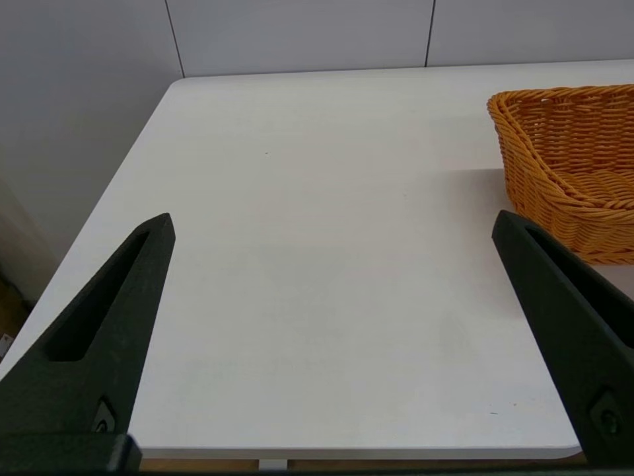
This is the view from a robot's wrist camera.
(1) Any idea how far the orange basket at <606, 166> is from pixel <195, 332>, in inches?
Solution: 18.6 in
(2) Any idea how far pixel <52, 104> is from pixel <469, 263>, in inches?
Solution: 29.4 in
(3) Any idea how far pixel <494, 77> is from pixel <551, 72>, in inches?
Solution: 3.7 in
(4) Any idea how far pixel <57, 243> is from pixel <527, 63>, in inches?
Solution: 41.3 in
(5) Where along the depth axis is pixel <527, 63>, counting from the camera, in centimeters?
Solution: 69.0 cm
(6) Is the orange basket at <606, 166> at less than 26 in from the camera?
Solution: Yes
